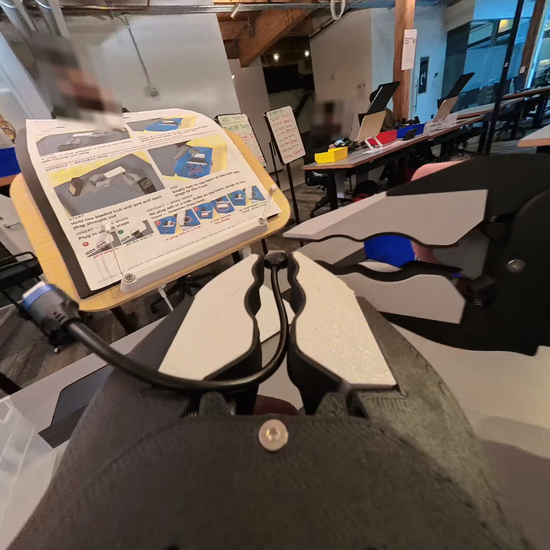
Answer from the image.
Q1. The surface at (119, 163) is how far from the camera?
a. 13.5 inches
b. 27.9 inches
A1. a

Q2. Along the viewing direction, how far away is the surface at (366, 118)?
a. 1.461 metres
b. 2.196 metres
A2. b

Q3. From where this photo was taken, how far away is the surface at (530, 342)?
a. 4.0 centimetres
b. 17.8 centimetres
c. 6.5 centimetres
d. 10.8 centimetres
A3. d

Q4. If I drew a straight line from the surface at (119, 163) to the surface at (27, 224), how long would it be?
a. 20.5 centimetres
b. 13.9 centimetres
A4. b

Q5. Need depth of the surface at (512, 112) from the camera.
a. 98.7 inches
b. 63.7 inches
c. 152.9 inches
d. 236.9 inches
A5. c

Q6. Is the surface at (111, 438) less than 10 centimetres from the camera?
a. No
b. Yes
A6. b

